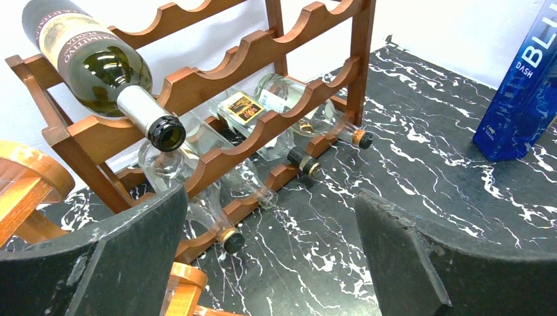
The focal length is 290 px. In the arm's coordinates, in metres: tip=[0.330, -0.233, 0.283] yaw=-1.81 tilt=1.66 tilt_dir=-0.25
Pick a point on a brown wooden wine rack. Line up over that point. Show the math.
Brown wooden wine rack: at (76, 139)
Spot straight below the gripper: below the image
Offset right in the image ≈ -0.158 m
Offset up in the image ≈ 0.079 m
Image right, in the arm's axes = (cos(yaw), sin(yaw)) = (cos(-1.81), sin(-1.81)) = (-0.237, -0.972)
Image up, in the arm's axes = (-sin(yaw), cos(yaw)) = (0.972, -0.237)
Move = offset right × image right + offset up × image up = -0.158 × (-0.237, -0.972) + 0.079 × (0.972, -0.237) = (0.114, 0.135) m
New position = tip + move = (0.330, -0.233) + (0.114, 0.135) = (0.444, -0.098) m
Distance to move = √(0.114² + 0.135²) = 0.177 m
Lined up before the move (within 0.02 m)? 0.177 ≥ 0.02, so no
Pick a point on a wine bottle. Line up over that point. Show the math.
Wine bottle: at (103, 70)
Spot straight below the gripper: below the image
Offset right in the image ≈ -0.151 m
Offset up in the image ≈ 0.146 m
Image right, in the arm's axes = (cos(yaw), sin(yaw)) = (cos(-1.81), sin(-1.81)) = (-0.237, -0.972)
Image up, in the arm's axes = (-sin(yaw), cos(yaw)) = (0.972, -0.237)
Move = offset right × image right + offset up × image up = -0.151 × (-0.237, -0.972) + 0.146 × (0.972, -0.237) = (0.178, 0.112) m
New position = tip + move = (0.330, -0.233) + (0.178, 0.112) = (0.508, -0.121) m
Distance to move = √(0.178² + 0.112²) = 0.210 m
Lined up before the move (within 0.02 m)? 0.210 ≥ 0.02, so no
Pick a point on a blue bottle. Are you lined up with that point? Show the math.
Blue bottle: at (521, 113)
Spot straight below the gripper: below the image
Offset right in the image ≈ 0.345 m
Offset up in the image ≈ 0.241 m
Image right, in the arm's axes = (cos(yaw), sin(yaw)) = (cos(-1.81), sin(-1.81)) = (-0.237, -0.972)
Image up, in the arm's axes = (-sin(yaw), cos(yaw)) = (0.972, -0.237)
Move = offset right × image right + offset up × image up = 0.345 × (-0.237, -0.972) + 0.241 × (0.972, -0.237) = (0.152, -0.392) m
New position = tip + move = (0.330, -0.233) + (0.152, -0.392) = (0.482, -0.625) m
Distance to move = √(0.152² + (-0.392)²) = 0.420 m
Lined up (within 0.02 m)? 0.420 ≥ 0.02, so no
